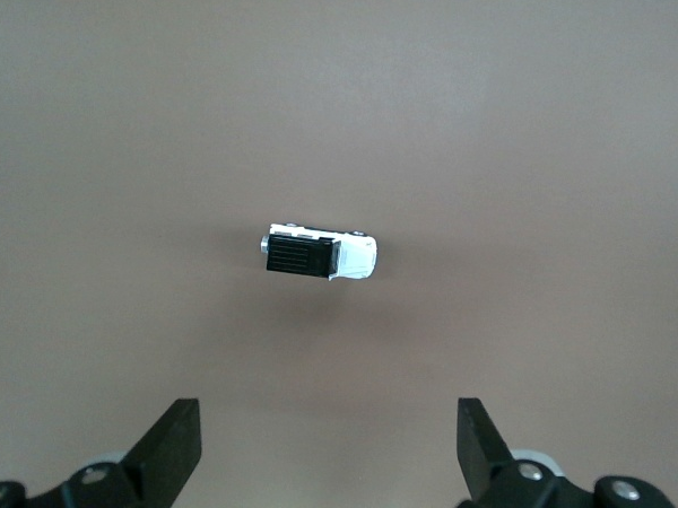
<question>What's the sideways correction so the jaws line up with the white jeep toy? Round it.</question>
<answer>left: 2 inches</answer>
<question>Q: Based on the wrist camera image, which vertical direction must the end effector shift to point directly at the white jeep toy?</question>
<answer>up</answer>
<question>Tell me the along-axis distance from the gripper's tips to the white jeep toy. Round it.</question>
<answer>about 12 inches</answer>
